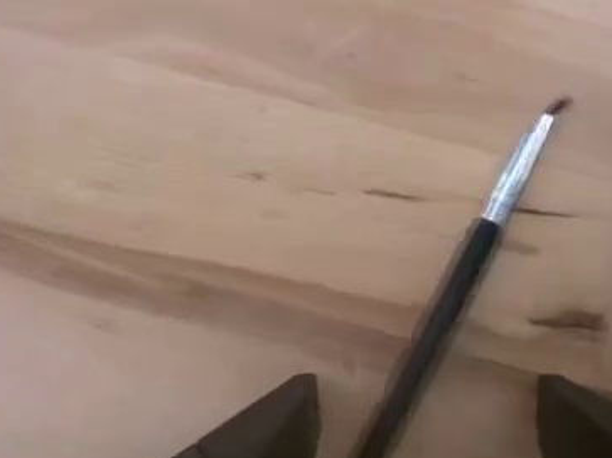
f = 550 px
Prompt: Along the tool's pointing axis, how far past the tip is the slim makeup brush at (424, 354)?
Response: approx. 0.9 cm

